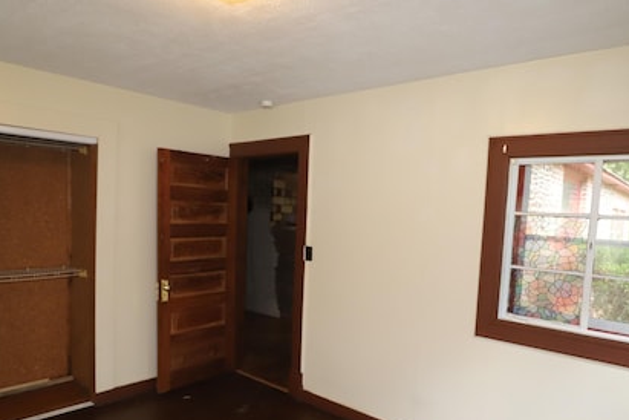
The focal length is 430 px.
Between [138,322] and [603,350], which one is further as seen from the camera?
[138,322]

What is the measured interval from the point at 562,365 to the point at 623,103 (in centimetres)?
140

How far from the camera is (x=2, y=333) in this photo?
332 centimetres

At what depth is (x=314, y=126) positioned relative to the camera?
3.50 m

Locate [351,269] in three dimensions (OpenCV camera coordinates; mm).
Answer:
(281, 461, 3235)

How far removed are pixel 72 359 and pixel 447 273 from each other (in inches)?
127

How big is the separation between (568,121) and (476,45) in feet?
2.15

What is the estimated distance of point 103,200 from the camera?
3.35 meters

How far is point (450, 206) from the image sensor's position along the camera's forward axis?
2.74m

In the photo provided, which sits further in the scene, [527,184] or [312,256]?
[312,256]

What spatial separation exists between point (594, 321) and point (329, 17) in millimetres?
2106

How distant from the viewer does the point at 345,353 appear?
3.23m

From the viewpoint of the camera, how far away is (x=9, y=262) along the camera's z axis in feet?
11.0

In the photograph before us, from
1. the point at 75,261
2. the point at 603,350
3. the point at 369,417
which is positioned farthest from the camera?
the point at 75,261

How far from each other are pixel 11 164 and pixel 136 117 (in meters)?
1.01

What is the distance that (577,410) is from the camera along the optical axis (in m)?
2.22

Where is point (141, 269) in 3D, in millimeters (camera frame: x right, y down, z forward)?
(-1459, 510, 3584)

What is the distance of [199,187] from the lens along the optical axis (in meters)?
3.70

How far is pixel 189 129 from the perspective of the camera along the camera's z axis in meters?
3.89

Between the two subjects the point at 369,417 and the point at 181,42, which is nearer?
the point at 181,42

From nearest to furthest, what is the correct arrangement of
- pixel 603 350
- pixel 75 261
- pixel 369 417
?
pixel 603 350
pixel 369 417
pixel 75 261

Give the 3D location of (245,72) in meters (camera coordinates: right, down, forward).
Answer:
(-0.45, -0.88, 2.90)

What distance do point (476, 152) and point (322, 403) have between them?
7.32 feet
